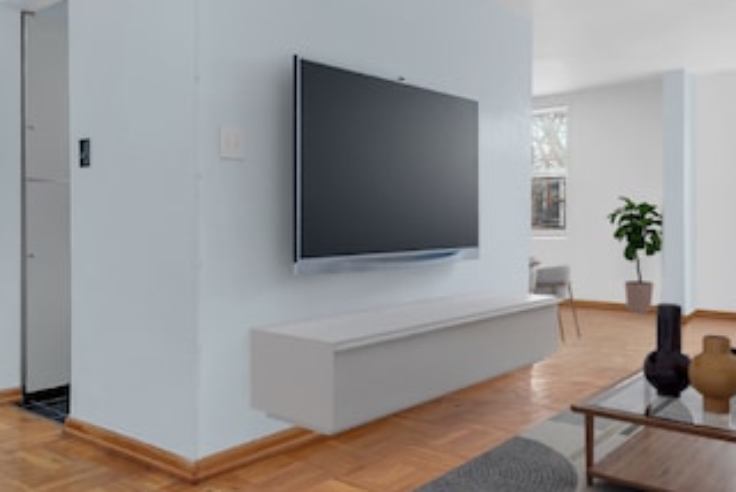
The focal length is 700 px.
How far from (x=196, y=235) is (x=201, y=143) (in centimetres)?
35

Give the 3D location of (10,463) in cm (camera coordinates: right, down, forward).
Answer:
(-145, 88, 270)

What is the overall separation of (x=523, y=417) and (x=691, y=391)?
0.88 m

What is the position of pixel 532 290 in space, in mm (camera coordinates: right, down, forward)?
(1314, 356, 5886)

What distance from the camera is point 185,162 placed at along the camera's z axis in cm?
259

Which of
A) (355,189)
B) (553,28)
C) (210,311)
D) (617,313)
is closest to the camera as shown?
(210,311)

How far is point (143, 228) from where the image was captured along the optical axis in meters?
2.76

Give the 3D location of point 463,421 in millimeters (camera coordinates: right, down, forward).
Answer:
(446, 850, 3491)

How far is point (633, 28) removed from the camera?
529cm

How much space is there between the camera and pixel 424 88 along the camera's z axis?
362 centimetres

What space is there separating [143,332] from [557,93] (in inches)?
253

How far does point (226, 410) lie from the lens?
272 centimetres

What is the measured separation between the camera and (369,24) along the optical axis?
339 centimetres

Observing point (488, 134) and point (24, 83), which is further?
point (488, 134)

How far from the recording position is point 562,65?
6540 millimetres

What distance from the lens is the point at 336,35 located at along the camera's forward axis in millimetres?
3202

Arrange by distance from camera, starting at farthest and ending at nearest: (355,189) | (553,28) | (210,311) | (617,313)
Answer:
(617,313)
(553,28)
(355,189)
(210,311)

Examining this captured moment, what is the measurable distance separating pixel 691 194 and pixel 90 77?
5.93 m

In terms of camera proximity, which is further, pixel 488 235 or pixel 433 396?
pixel 488 235

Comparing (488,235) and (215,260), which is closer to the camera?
(215,260)

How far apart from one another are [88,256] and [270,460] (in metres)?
1.20

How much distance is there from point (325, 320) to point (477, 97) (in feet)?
6.19

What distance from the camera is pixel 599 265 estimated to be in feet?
26.0
